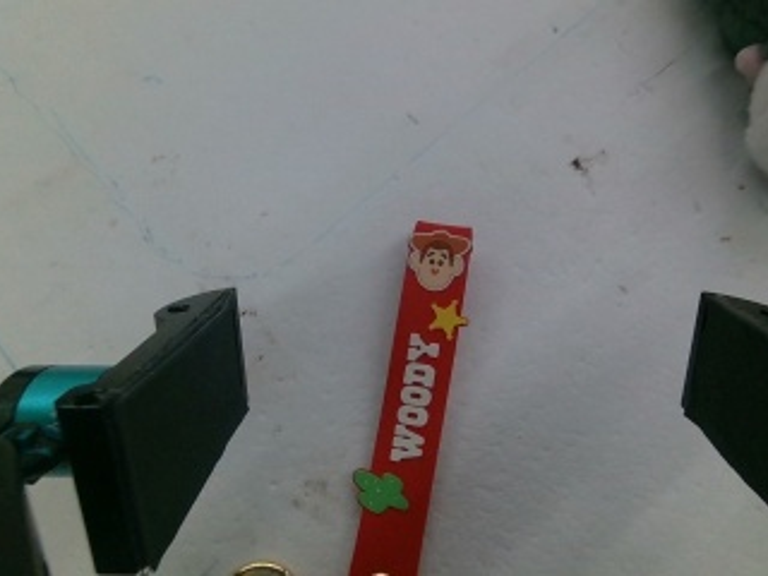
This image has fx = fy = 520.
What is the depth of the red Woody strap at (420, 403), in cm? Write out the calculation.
Real size ≈ 1.7 cm
Endpoints: (384, 396), (445, 408)
Size in pixels = √((445 − 384)² + (408 − 396)²) = 62 px
Distance from the camera = focal length × real size ÷ size in pixels = 520 × 1.7 ÷ 62 = 14.3 cm
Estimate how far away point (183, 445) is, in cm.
7.6
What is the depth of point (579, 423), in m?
0.142
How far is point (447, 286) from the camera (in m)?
0.142
